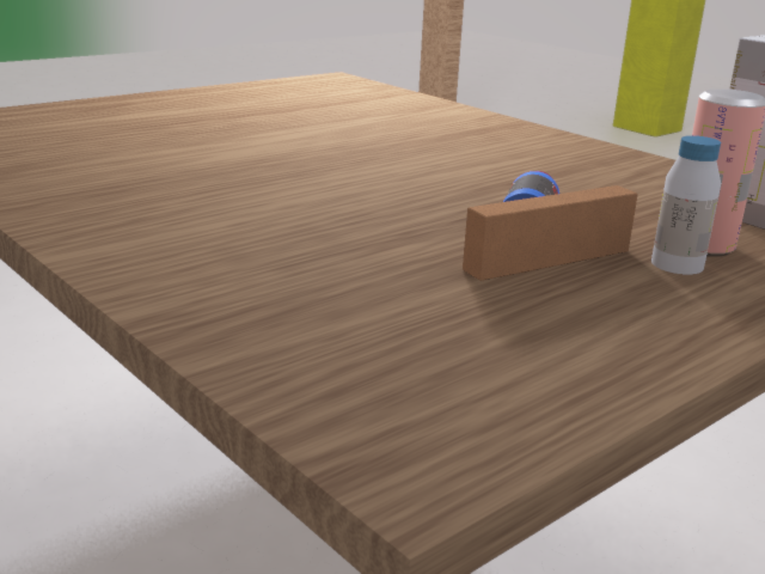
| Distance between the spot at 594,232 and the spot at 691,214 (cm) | 8 centimeters |
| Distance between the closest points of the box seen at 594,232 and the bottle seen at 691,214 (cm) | 2 centimeters |
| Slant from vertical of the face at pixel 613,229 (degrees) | 0 deg |
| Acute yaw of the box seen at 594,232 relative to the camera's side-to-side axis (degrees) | 30 deg |
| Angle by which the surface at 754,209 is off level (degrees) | 90 deg |
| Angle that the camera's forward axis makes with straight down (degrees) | 66 deg |
